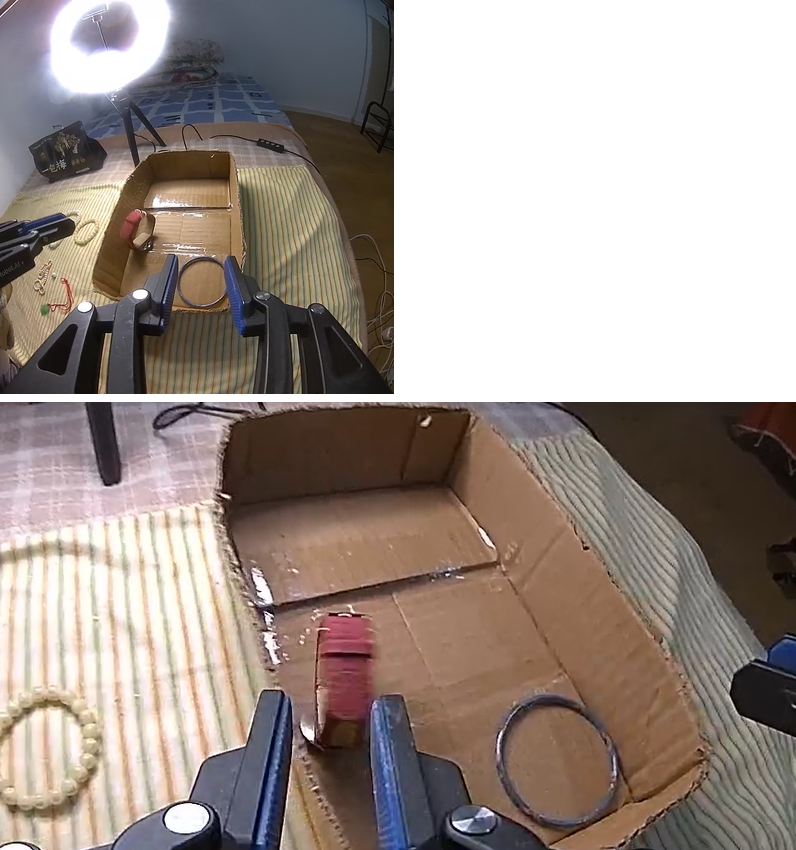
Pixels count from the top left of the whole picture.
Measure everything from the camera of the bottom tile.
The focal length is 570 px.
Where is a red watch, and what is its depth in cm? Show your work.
Pixel: (340, 671)
Endpoints: (314, 680), (373, 680)
Apparent span = 373 - 314 = 59 px
Physical span ≈ 2.3 cm
Distance = focal length × physical span / apparent span = 570 × 2.3 / 59 = 22.2 cm
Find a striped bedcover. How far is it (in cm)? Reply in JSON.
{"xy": [106, 592], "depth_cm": 28.9}
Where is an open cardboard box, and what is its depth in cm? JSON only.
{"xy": [520, 500], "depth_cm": 32.4}
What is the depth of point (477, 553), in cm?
34.5
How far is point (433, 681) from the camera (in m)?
0.282
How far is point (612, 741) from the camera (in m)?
0.264
